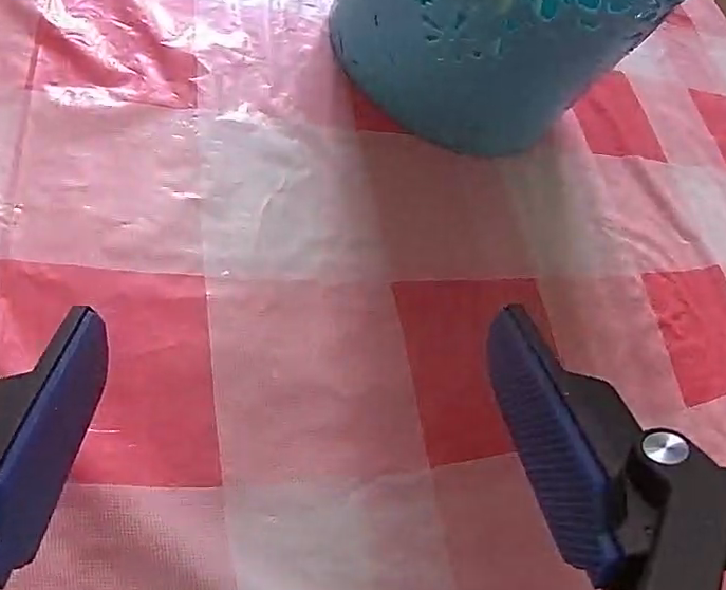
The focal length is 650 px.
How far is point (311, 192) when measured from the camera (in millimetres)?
196

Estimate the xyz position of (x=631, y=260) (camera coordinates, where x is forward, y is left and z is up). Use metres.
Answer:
(0.241, -0.106, 0.009)

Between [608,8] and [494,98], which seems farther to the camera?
[494,98]

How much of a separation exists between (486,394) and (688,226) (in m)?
0.146

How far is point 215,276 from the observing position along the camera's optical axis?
0.560 feet

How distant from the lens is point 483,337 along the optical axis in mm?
198

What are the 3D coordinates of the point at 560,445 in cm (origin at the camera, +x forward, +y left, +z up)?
(9.1, -2.9, -2.3)

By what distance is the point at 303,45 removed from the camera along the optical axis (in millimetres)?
223

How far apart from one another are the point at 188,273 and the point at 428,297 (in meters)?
0.072

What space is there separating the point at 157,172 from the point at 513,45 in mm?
112

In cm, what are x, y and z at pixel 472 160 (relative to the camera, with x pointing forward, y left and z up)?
(23.1, -4.0, 4.8)

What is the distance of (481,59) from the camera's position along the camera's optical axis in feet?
0.620

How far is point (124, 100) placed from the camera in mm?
181

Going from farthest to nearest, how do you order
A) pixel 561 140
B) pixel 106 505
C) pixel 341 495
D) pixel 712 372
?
pixel 561 140
pixel 712 372
pixel 341 495
pixel 106 505

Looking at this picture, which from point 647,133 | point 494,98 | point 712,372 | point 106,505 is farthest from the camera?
point 647,133

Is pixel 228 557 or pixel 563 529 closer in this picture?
pixel 563 529

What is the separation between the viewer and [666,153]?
0.938ft

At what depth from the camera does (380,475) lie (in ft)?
0.544

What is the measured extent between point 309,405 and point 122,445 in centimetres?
4.8

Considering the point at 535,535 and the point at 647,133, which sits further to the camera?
the point at 647,133

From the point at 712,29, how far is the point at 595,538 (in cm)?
42.9

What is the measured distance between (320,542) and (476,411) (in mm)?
60

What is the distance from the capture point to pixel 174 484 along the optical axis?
0.143 m
